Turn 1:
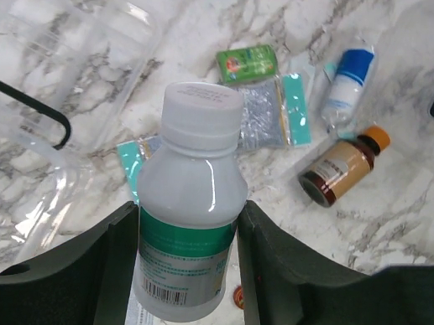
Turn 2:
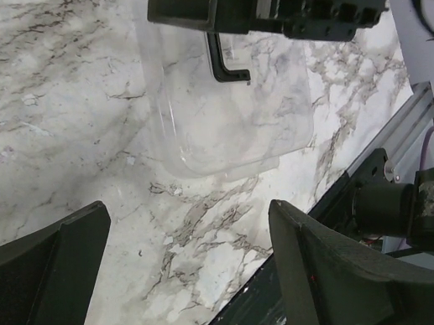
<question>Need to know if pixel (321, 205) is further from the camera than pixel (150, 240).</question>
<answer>yes</answer>
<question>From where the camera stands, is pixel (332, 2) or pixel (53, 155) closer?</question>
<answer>pixel (332, 2)</answer>
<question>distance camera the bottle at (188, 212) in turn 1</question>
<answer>11.7 cm</answer>
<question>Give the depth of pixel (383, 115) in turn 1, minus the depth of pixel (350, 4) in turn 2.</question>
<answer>25.2 cm</answer>
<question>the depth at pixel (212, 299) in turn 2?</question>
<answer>27.3 cm</answer>
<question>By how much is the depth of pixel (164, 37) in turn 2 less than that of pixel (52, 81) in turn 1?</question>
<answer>7.4 cm</answer>
